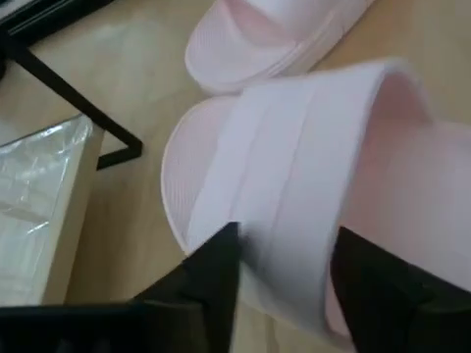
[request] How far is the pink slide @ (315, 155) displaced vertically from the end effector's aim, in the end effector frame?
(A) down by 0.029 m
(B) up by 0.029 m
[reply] B
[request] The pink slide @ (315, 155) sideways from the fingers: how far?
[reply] right by 0.008 m
